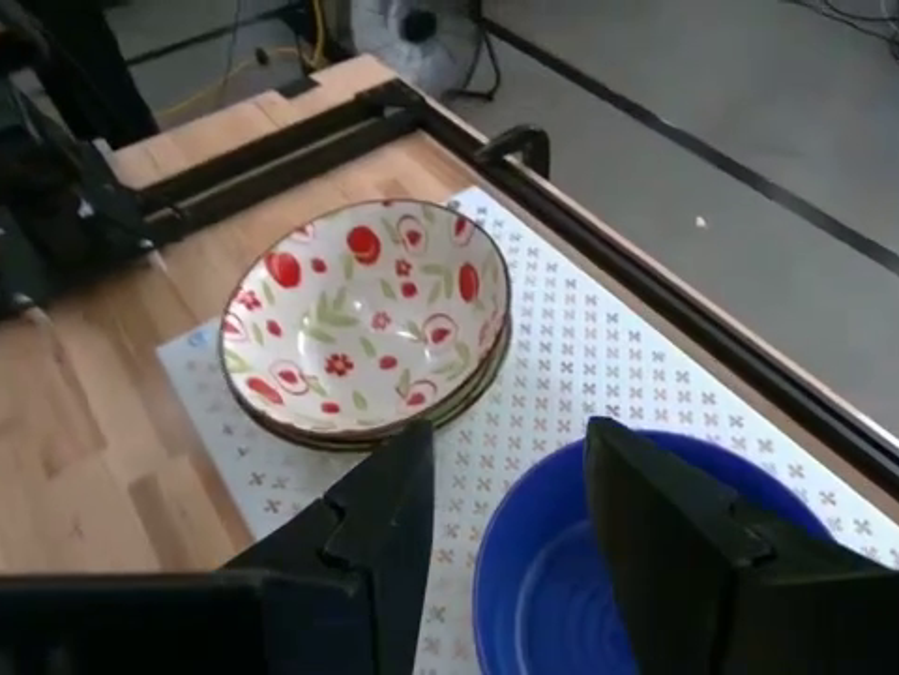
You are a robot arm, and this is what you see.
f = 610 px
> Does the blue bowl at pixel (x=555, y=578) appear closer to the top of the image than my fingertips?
No
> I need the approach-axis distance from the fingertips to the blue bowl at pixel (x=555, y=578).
0.089 m
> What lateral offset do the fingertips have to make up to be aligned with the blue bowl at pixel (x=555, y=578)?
Right: 0.026 m
